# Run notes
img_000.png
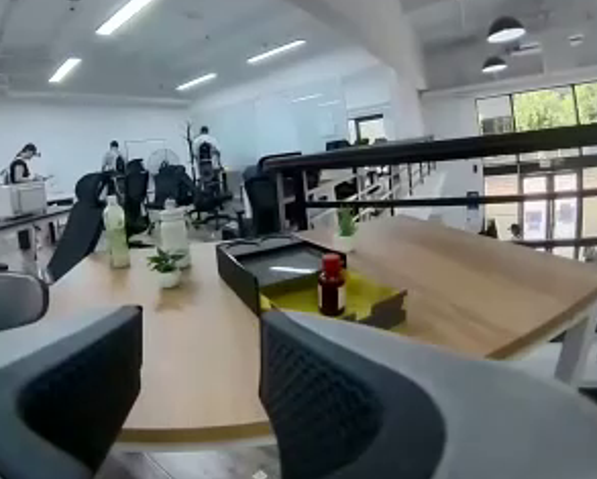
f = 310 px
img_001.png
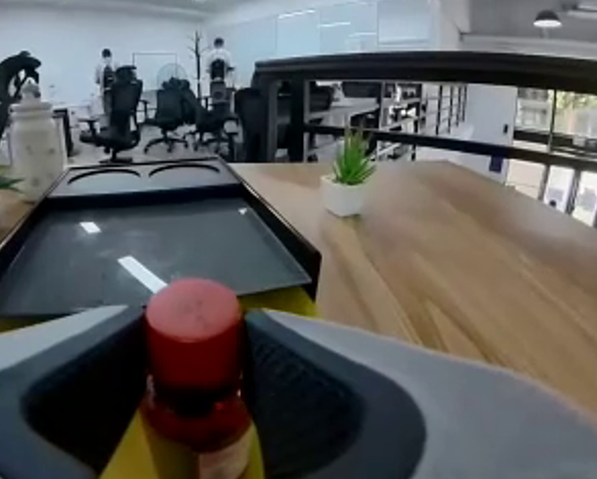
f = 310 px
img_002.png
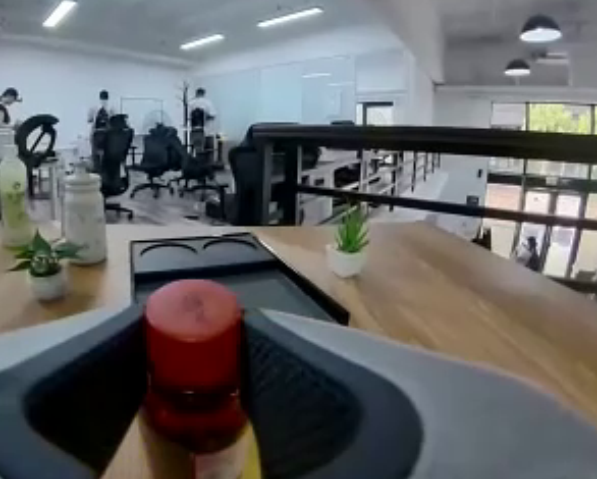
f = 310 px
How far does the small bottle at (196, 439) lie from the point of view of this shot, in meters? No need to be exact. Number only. 0.1
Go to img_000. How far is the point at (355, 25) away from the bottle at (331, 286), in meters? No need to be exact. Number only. 2.9
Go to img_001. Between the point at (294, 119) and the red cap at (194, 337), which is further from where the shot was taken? point at (294, 119)
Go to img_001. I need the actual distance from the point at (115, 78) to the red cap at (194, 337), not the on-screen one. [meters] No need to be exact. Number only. 3.1
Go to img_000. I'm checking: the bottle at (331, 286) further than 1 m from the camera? no
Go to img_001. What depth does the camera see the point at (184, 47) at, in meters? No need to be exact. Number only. 4.8
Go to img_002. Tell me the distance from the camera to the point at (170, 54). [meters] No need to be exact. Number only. 4.7
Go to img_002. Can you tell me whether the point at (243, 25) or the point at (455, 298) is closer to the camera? point at (455, 298)
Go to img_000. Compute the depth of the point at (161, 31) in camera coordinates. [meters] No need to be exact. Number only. 4.0
